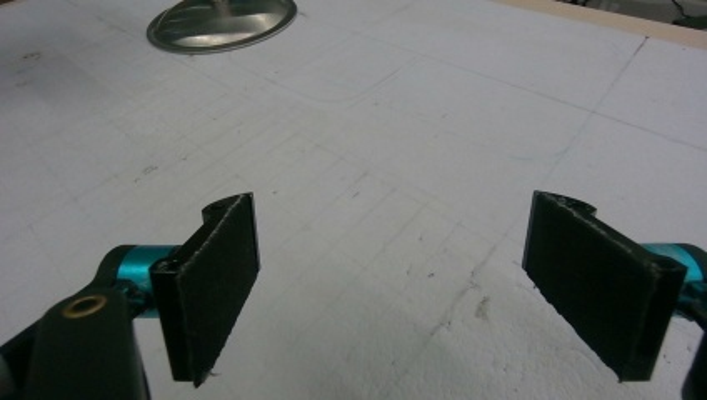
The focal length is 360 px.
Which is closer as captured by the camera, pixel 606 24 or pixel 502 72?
pixel 502 72

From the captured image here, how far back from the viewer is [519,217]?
0.578 ft

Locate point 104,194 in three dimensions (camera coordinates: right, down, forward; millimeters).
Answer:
(-142, -3, 206)

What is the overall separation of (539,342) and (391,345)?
0.056 metres

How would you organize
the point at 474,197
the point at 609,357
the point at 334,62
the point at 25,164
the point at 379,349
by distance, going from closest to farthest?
1. the point at 609,357
2. the point at 379,349
3. the point at 474,197
4. the point at 25,164
5. the point at 334,62

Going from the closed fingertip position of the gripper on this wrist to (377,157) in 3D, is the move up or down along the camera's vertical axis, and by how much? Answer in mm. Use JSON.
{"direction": "up", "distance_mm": 31}

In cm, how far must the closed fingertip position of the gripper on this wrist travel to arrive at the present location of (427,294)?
5.7

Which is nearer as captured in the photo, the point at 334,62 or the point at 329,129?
the point at 329,129

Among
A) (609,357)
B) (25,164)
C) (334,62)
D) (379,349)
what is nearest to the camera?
(609,357)

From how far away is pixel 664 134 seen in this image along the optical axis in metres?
0.212

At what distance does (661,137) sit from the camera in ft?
0.688

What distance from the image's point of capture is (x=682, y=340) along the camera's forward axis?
13.3 cm

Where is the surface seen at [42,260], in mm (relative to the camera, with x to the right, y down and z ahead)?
(-152, 30, 176)

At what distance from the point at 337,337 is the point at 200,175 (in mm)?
127

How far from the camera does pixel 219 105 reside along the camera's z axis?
260 millimetres

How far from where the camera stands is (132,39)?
0.348 metres

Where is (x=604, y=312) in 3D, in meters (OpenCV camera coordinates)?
(0.051, 0.023, 0.073)

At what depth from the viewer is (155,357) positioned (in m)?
0.134

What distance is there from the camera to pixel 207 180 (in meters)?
0.207

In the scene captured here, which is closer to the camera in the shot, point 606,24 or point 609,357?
point 609,357

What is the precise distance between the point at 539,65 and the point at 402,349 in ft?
0.785

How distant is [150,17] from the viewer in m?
0.382

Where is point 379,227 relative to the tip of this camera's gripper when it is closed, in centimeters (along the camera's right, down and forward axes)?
(0.4, 0.7, 6.5)

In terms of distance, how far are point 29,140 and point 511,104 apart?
32.6 centimetres

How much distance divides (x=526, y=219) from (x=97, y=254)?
0.690 feet

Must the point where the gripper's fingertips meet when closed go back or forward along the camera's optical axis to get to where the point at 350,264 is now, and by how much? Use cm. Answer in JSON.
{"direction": "forward", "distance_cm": 5.2}

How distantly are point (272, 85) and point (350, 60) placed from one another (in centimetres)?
6.7
